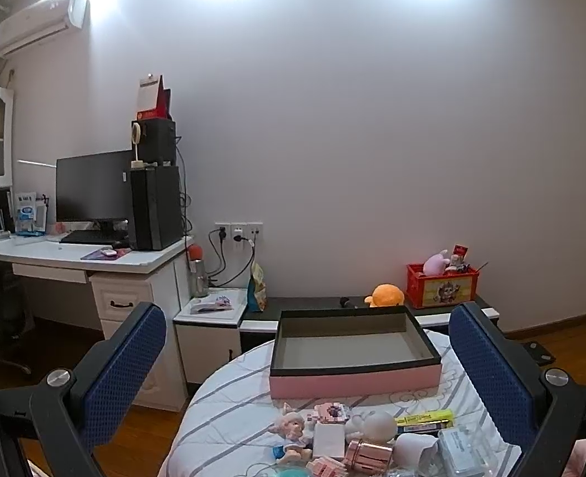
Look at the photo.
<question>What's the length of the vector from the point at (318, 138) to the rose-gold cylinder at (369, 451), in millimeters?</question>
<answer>1461 millimeters</answer>
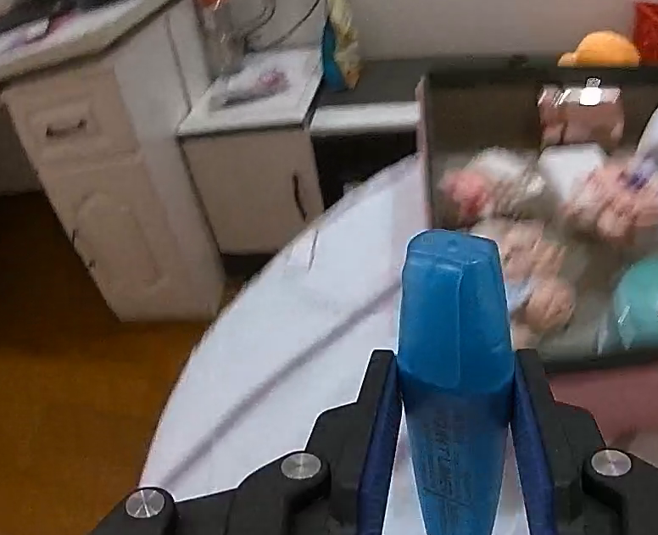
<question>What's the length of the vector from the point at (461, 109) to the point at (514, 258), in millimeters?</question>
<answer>155 millimeters</answer>
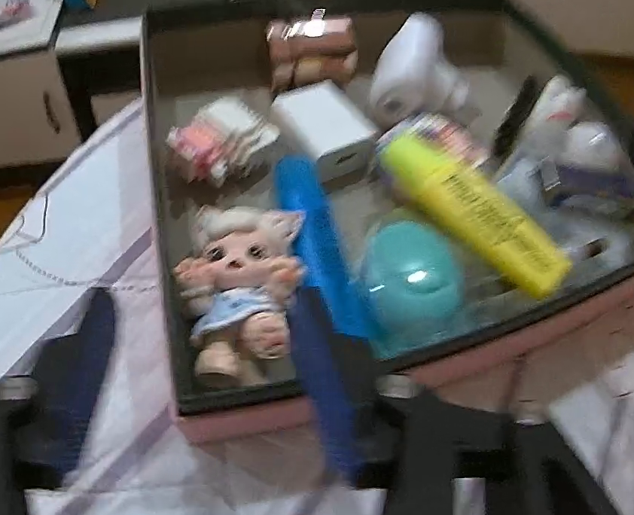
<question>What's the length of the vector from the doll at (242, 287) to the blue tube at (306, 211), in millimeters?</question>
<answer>55 millimeters</answer>
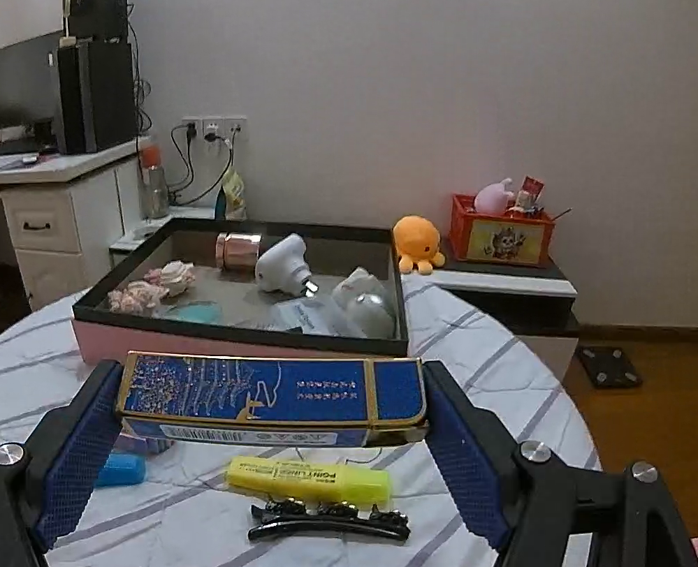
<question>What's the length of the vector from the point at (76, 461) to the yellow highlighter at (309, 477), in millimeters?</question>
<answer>198 millimeters</answer>
